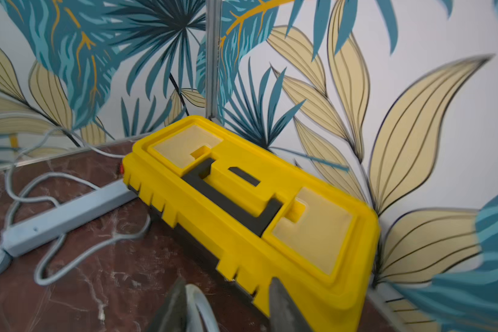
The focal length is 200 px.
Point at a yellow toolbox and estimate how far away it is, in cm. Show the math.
Pixel: (255, 213)
Opposite edges: (136, 143), (365, 292)
Apparent size = sqrt((365 - 136)^2 + (292 - 143)^2) = 273 px
Real size: about 33.5 cm
Distance = focal length * real size / apparent size = 200 * 33.5 / 273 = 24.5 cm
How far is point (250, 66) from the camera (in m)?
0.545
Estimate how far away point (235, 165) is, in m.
0.305
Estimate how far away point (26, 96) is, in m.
0.510
